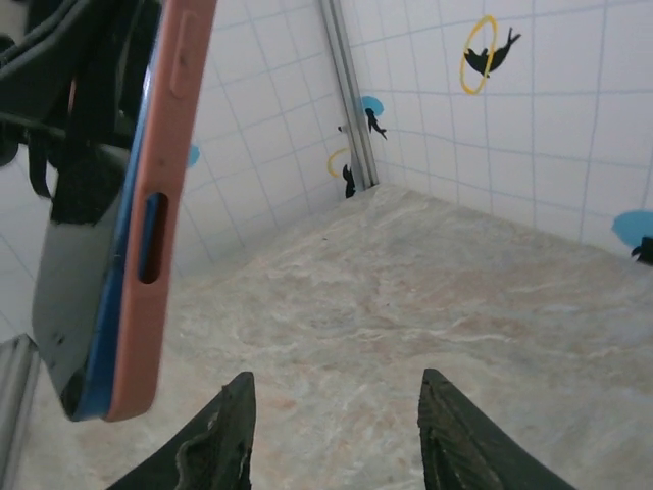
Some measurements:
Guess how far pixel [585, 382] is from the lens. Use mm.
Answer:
352 millimeters
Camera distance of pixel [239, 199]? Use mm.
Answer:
807 millimeters
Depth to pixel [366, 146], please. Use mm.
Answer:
884 millimeters
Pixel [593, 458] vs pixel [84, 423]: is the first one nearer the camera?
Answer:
Yes
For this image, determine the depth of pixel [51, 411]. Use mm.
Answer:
501 millimeters
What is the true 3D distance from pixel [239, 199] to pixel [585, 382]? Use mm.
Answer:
649 millimeters
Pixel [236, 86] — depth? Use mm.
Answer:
736 millimeters
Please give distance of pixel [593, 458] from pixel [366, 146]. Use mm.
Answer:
708 millimeters
